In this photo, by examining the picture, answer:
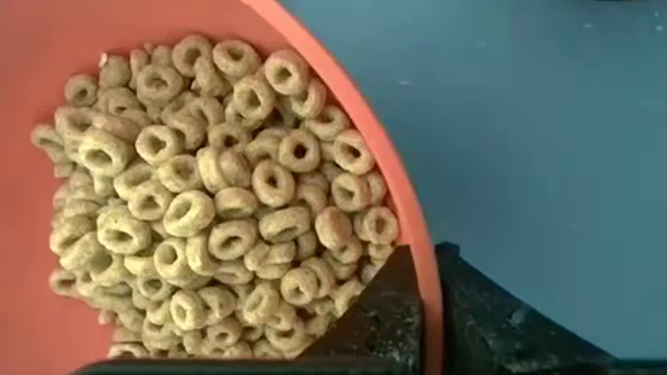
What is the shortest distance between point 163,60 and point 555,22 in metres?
0.11

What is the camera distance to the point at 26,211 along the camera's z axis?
5.77 inches

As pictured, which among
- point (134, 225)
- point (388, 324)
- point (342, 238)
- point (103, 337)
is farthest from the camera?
point (103, 337)

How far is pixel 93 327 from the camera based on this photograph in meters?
0.15

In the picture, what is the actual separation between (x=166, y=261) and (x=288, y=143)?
48mm

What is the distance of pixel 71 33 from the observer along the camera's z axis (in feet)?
0.40

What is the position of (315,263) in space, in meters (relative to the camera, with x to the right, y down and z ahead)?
(-0.004, 0.019, 0.116)

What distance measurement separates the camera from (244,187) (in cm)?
11.8

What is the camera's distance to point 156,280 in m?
0.14

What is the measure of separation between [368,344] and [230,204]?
0.07m

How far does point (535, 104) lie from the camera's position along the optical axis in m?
0.14

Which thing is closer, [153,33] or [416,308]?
[416,308]

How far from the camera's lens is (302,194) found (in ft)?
0.38

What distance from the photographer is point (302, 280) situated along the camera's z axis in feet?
0.38

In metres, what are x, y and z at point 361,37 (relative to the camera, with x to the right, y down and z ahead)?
(0.011, -0.055, 0.168)

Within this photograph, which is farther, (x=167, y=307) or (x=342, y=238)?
(x=167, y=307)

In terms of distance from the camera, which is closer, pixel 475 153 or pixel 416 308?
pixel 416 308

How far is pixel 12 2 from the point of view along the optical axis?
4.43 inches

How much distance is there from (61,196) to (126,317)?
0.04 m

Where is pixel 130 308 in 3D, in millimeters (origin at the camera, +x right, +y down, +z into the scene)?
(-60, 36, 143)

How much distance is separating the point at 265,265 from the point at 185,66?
0.06 meters

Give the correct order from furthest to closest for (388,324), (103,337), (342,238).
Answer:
(103,337) → (342,238) → (388,324)

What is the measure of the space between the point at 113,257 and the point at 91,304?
2.1 cm
